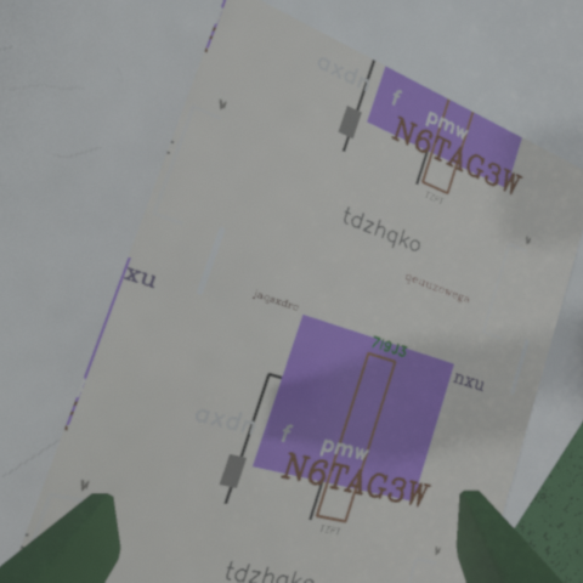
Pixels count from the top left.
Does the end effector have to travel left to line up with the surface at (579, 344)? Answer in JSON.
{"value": false}
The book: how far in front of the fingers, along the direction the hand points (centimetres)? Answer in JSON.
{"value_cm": 5.6}
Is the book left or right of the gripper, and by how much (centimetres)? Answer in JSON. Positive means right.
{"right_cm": 0.4}
